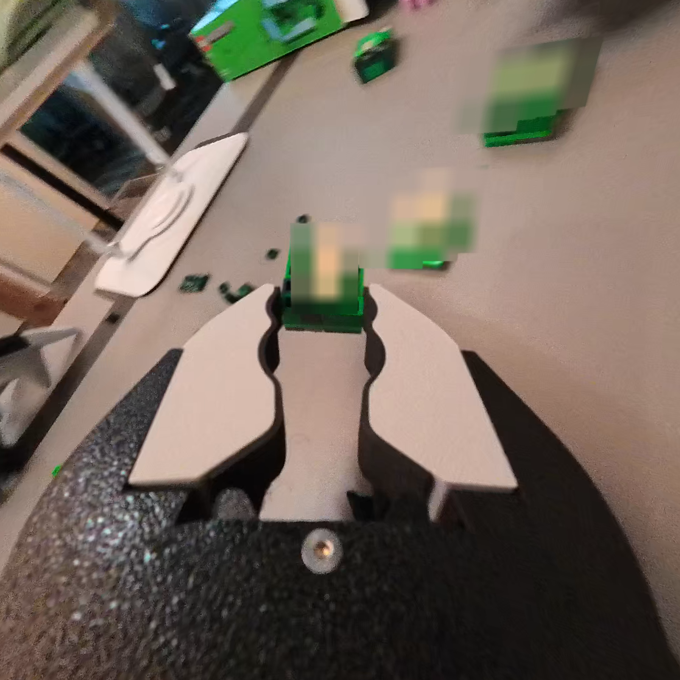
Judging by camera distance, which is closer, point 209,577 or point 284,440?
point 209,577

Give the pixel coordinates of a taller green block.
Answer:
(528,130)

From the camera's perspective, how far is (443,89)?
0.230m

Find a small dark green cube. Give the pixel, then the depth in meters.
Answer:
(374, 55), 0.269 meters

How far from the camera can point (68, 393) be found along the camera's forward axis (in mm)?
316

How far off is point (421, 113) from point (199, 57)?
3.669 m

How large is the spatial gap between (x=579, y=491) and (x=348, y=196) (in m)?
0.214

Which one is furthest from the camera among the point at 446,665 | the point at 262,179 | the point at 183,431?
the point at 262,179

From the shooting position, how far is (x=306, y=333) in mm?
198

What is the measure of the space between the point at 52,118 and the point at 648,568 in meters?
4.202

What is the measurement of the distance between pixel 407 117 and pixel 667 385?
0.222 meters

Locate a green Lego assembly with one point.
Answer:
(323, 320)

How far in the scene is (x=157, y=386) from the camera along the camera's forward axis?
0.080 m

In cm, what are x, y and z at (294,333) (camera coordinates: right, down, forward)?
(-2.8, -0.6, 20.3)

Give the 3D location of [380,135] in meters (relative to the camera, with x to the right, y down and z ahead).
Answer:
(0.029, -0.153, 0.245)

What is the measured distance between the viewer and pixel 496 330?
0.146 meters

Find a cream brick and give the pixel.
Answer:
(413,260)

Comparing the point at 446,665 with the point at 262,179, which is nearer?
the point at 446,665

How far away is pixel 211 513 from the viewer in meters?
0.067

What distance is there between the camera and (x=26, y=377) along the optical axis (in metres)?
0.319

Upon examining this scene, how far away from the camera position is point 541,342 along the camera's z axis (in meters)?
0.136
